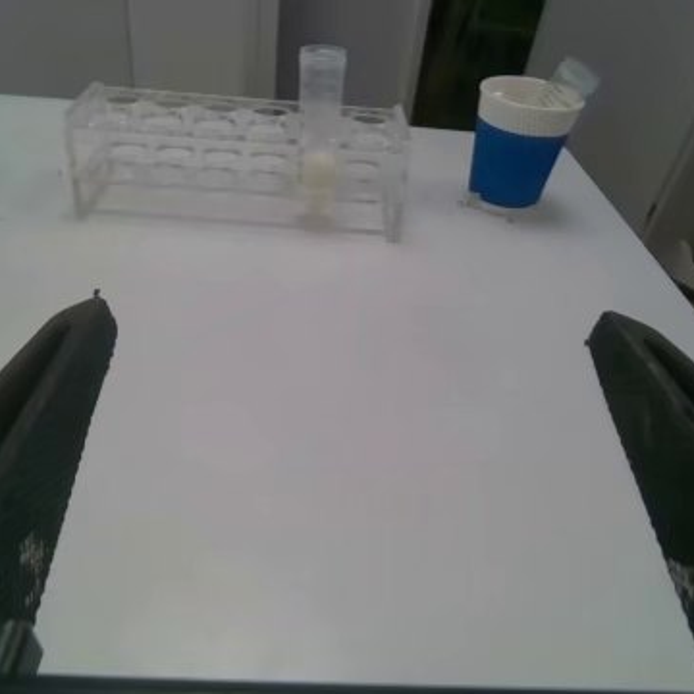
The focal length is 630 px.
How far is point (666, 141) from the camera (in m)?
1.44
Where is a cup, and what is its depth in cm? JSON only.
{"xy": [529, 108], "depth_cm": 44.6}
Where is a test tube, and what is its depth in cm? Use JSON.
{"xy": [324, 58], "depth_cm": 40.5}
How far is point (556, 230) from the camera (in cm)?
49.2
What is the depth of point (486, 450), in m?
0.30
